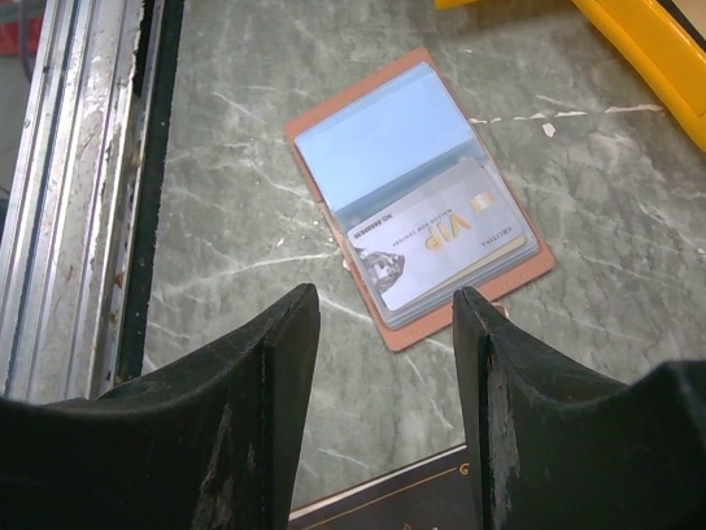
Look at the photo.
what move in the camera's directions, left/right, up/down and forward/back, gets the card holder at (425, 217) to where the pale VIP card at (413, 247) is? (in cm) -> left: 0.7, down: 1.7, back: 0.3
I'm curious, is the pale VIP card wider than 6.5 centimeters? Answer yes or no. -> No
